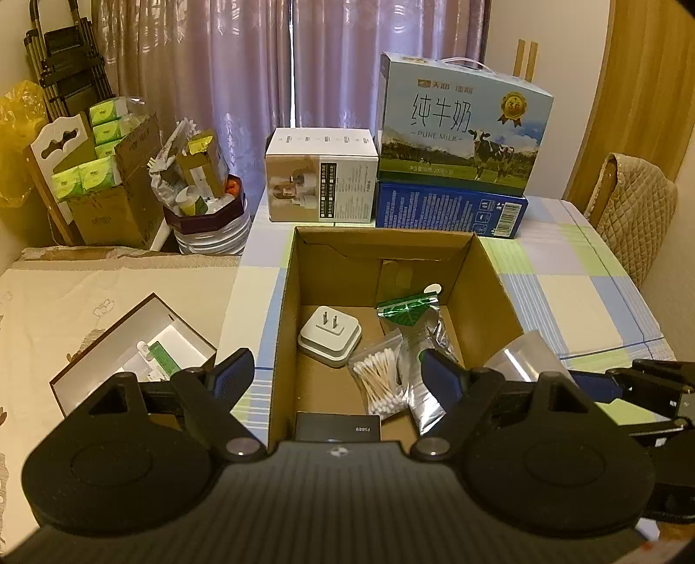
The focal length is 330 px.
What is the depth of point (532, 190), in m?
0.883
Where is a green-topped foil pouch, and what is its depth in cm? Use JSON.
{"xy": [411, 306], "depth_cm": 40.9}
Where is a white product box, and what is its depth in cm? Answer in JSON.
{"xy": [322, 176], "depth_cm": 51.1}
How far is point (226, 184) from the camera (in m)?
1.082
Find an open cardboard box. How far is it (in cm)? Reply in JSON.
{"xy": [487, 278], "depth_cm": 32.8}
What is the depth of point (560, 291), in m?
0.475
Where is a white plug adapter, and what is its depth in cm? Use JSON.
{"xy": [329, 334], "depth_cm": 36.9}
